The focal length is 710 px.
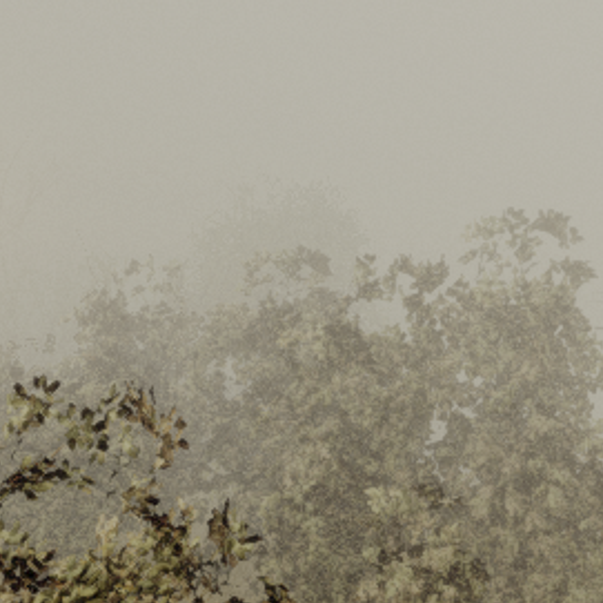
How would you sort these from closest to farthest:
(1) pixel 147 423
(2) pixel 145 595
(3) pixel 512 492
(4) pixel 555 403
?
1. (1) pixel 147 423
2. (2) pixel 145 595
3. (3) pixel 512 492
4. (4) pixel 555 403

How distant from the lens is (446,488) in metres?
12.3

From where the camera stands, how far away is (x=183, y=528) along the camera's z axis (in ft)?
11.8

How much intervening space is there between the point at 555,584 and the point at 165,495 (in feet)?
32.7

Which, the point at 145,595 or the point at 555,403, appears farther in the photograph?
the point at 555,403

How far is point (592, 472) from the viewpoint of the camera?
33.5ft

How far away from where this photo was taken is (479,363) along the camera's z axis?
11999mm

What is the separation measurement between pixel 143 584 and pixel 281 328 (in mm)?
8685

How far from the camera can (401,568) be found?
8.31m

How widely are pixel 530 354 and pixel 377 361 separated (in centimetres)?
252

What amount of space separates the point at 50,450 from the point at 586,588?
33.2 ft

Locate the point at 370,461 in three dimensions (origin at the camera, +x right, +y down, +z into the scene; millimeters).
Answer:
(1133, 2376, 10955)

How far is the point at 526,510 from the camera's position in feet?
33.1

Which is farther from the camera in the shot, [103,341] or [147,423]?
[103,341]

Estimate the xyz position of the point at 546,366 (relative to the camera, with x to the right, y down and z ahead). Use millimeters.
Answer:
(4257, 1122, 11867)

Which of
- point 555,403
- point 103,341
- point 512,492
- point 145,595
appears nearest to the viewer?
point 145,595

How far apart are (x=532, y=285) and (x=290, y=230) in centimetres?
2848

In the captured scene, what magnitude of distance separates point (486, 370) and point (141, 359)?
1074cm

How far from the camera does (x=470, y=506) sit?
35.2 ft

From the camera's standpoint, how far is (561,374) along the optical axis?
1185 cm
